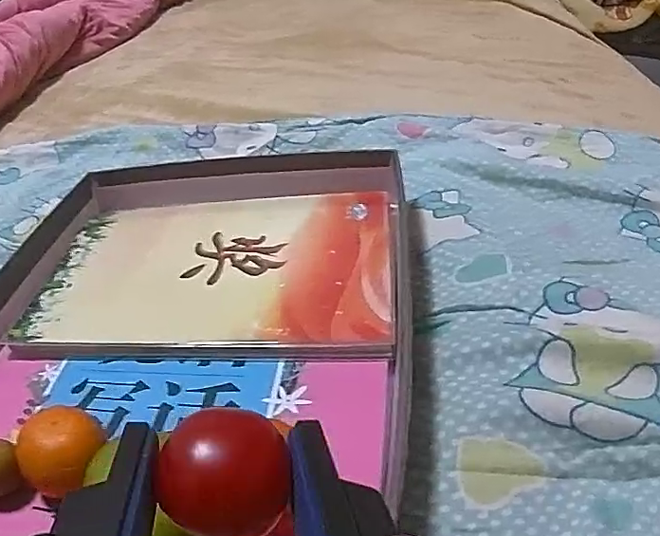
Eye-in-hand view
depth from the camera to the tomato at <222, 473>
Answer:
0.101 m
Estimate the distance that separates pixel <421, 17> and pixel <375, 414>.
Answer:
0.772 m
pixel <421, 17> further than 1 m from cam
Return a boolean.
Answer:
false
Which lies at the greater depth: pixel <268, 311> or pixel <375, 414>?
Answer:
pixel <268, 311>
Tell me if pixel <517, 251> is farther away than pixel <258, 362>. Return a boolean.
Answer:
true
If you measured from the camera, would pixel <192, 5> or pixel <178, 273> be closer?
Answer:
pixel <178, 273>
